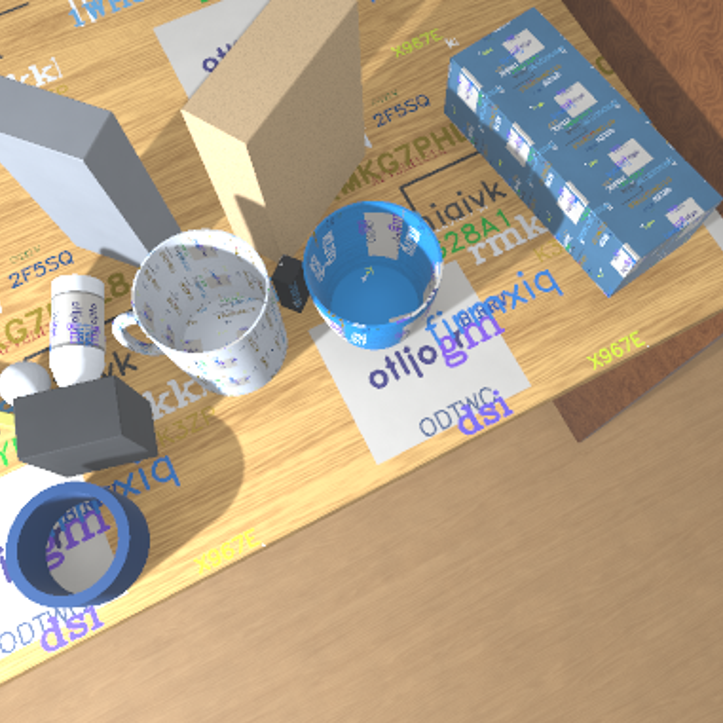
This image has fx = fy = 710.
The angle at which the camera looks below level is 72 deg.
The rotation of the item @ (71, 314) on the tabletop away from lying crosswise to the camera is 84 deg.
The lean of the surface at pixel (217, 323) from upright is 90 deg.
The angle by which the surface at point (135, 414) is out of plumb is 0 deg.
